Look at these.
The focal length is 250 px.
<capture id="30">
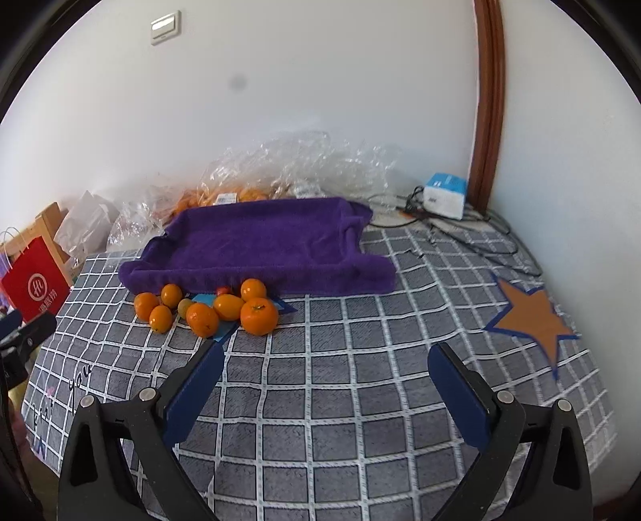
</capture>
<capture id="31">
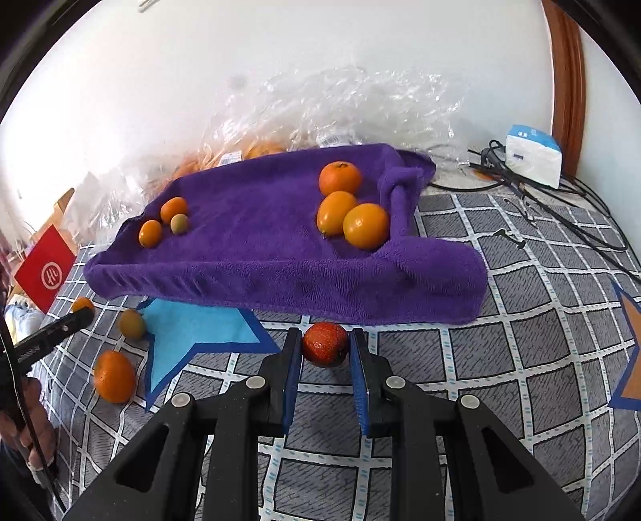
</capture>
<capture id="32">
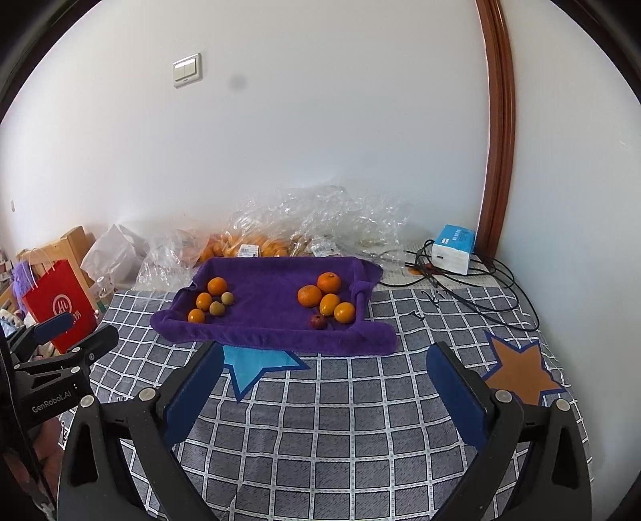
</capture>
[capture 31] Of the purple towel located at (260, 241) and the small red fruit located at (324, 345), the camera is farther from the purple towel.
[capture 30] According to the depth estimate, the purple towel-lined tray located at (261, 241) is 0.396 meters from the camera.
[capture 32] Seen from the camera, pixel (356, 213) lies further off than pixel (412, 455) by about 0.332 meters.
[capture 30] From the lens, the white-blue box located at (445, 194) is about 0.442 meters away.
